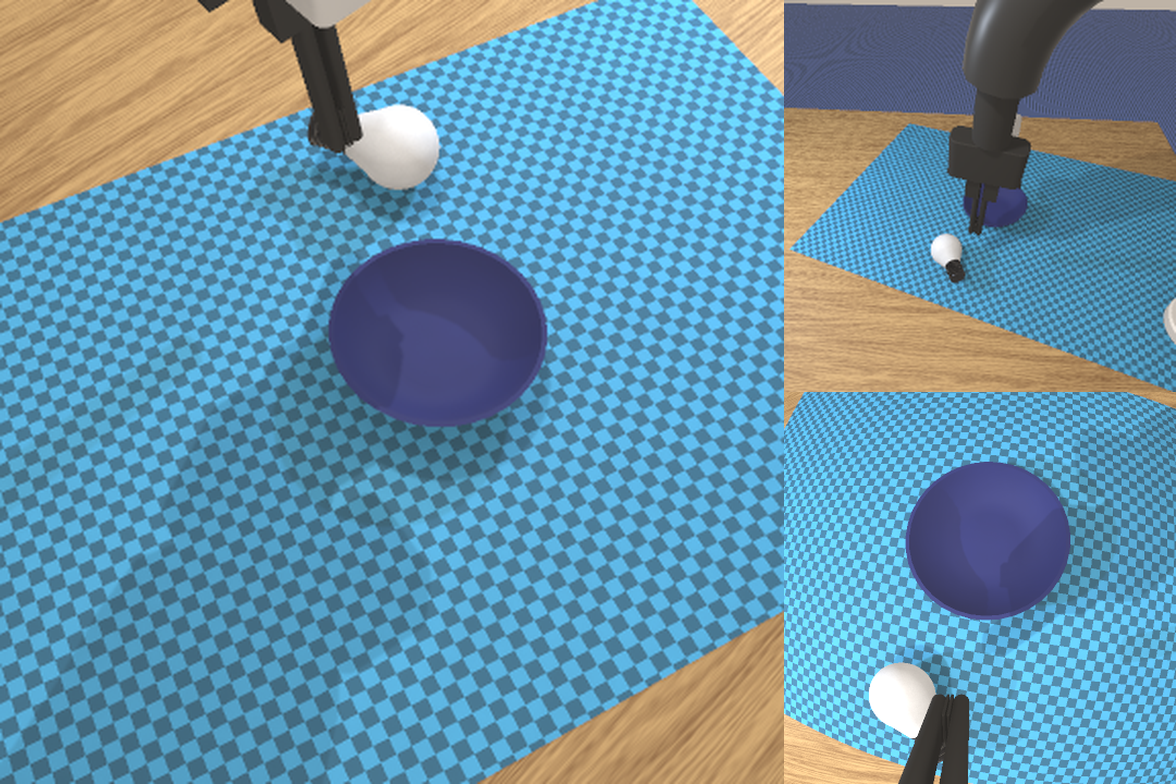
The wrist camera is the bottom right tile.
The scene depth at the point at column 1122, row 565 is 21 cm.
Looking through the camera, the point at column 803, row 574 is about 24 cm away.
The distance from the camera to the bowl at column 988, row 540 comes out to 22 cm.
